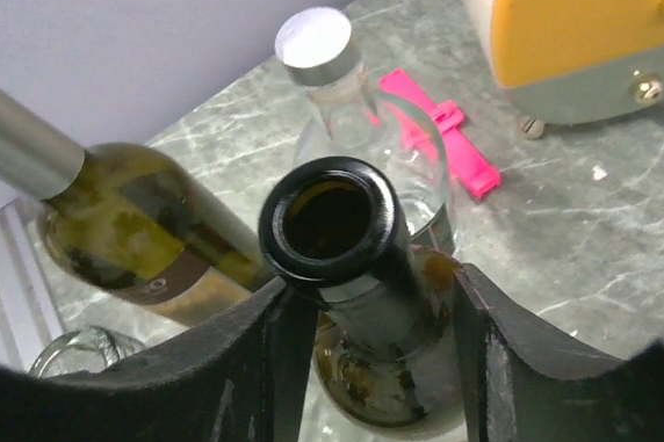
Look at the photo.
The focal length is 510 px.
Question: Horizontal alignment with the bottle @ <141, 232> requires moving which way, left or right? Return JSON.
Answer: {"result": "left"}

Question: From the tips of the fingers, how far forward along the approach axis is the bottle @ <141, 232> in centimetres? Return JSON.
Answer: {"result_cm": 5.9}

